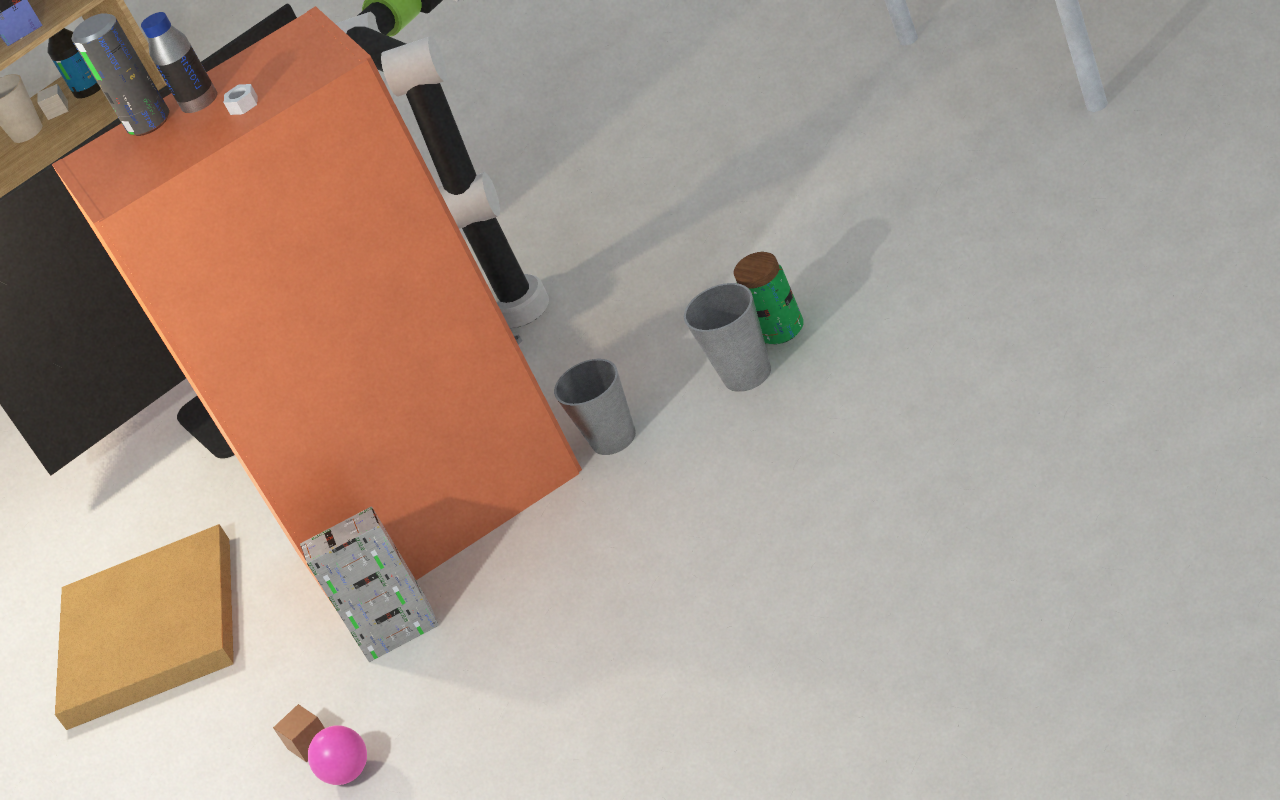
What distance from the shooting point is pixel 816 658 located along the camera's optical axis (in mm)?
2608

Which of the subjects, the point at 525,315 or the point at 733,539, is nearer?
the point at 733,539

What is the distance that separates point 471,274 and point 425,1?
74.6cm

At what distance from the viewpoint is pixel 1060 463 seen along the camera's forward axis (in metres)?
2.70

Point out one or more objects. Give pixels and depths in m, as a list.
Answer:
- nut [240, 99]: 2.606 m
- cup [597, 405]: 2.933 m

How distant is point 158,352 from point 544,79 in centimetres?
83.2

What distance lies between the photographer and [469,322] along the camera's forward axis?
9.242ft

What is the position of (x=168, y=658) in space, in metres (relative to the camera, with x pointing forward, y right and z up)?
(2.957, -0.583, -0.319)

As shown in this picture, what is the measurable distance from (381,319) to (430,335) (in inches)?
2.70

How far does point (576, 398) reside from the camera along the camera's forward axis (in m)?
3.00

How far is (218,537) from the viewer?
10.192 feet

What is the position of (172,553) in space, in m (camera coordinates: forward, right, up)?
(3.116, -0.609, -0.200)

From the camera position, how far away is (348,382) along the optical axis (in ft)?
9.12

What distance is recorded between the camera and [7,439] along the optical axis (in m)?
3.52

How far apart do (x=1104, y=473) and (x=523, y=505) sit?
73.2 centimetres

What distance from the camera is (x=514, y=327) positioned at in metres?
3.27

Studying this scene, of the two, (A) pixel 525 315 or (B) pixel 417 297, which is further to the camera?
(A) pixel 525 315

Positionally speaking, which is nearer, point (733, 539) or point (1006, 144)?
point (733, 539)
